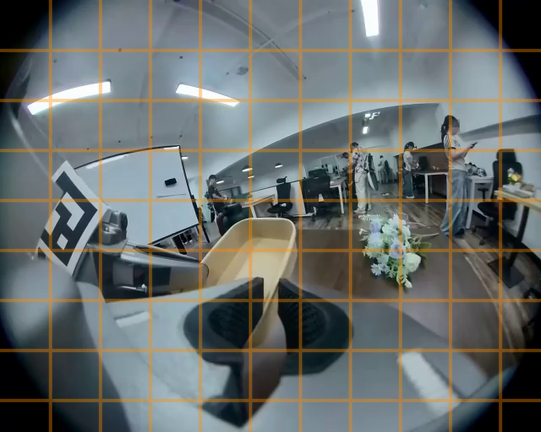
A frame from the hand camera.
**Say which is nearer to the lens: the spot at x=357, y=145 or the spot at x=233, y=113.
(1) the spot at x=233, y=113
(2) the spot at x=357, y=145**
(2)

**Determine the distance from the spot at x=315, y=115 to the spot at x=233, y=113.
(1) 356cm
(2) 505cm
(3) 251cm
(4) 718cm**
(3)

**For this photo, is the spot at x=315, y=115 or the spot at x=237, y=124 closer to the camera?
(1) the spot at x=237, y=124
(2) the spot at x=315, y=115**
(2)

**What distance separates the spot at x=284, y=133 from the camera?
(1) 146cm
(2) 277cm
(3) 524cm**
(2)

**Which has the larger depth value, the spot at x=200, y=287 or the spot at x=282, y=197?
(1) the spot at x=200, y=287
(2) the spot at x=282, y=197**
(2)

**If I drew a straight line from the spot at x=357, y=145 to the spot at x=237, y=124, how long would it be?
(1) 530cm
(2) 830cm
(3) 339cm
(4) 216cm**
(3)

